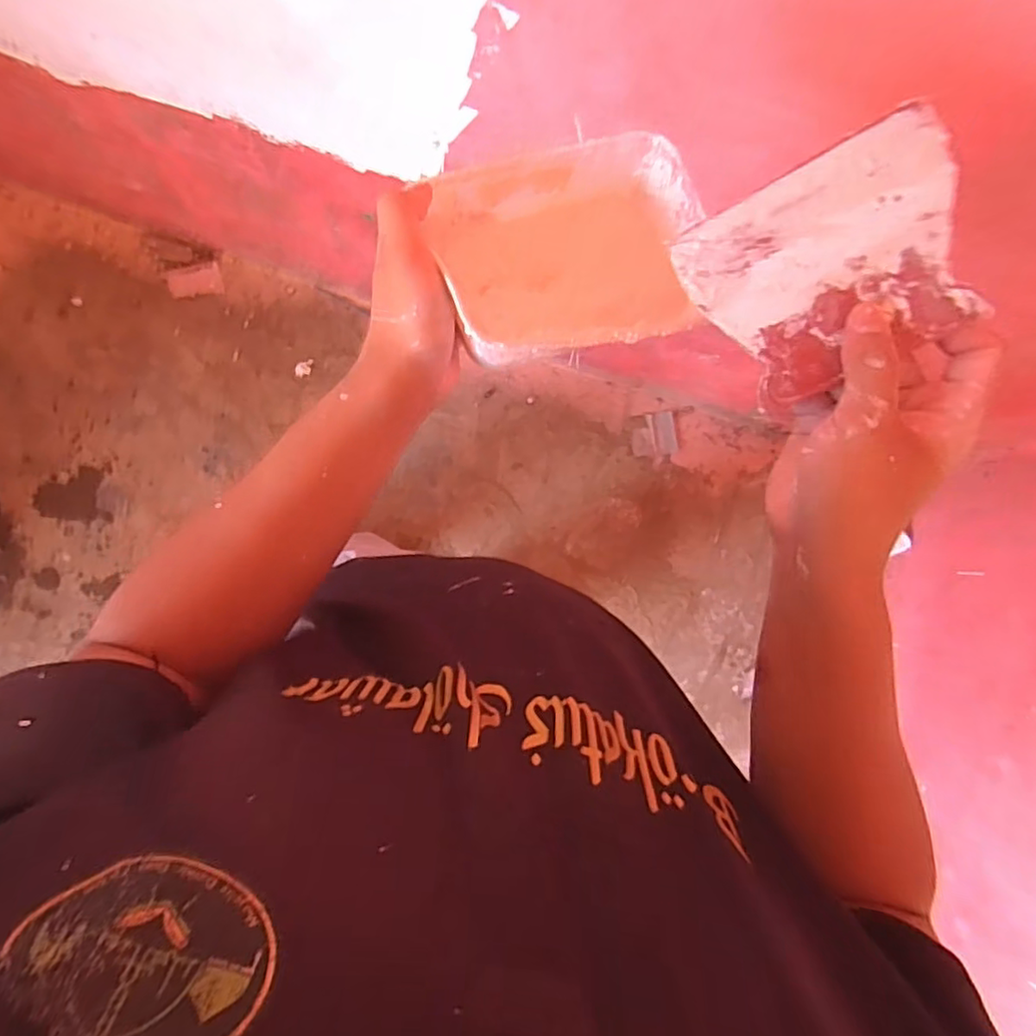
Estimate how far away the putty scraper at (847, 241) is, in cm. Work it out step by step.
Edges: (690, 300), (953, 148)
True size ≈ 15.0 cm
Size in pixels = √((953 − 690)² + (300 − 148)²) = 304 px
Focal length ≈ 630 px
Depth = focal length × true size / size in pixels = 630 × 15.0 / 304 = 31.1 cm
